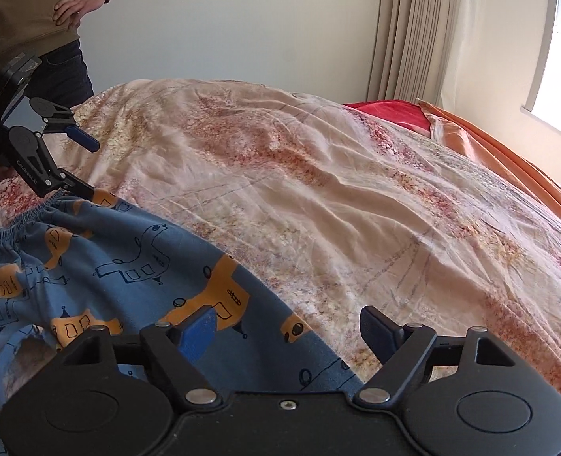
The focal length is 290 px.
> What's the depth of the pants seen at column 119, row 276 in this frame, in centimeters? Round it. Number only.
22
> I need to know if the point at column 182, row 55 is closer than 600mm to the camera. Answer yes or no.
no
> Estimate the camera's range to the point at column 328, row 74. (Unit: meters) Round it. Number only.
2.01
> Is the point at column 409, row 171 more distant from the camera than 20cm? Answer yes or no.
yes
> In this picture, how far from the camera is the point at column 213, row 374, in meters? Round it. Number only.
0.17
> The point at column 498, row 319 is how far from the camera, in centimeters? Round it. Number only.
21
